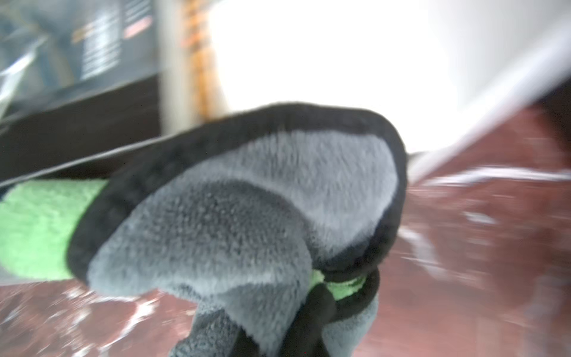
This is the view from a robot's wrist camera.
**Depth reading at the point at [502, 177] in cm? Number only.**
18.0

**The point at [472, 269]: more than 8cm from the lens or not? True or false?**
True.

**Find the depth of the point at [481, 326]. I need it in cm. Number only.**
15.2

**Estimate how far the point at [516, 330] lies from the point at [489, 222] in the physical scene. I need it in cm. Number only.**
7.3

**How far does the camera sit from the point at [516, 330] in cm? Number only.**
14.8

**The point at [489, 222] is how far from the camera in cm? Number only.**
17.1

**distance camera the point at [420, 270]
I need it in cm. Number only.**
17.0

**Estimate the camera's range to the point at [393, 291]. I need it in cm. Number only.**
16.9

